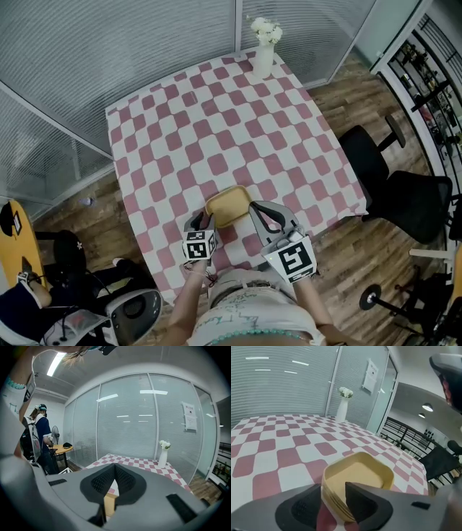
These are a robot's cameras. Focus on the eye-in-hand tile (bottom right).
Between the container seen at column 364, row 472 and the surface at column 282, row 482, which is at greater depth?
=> The container seen at column 364, row 472.
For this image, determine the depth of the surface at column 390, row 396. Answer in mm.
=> 2019 millimetres.
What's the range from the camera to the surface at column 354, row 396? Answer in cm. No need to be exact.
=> 106 centimetres.
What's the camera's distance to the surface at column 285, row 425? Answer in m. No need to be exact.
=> 0.36 metres.
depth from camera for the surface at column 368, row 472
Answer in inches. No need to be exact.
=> 8 inches.
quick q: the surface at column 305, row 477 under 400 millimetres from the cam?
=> Yes.
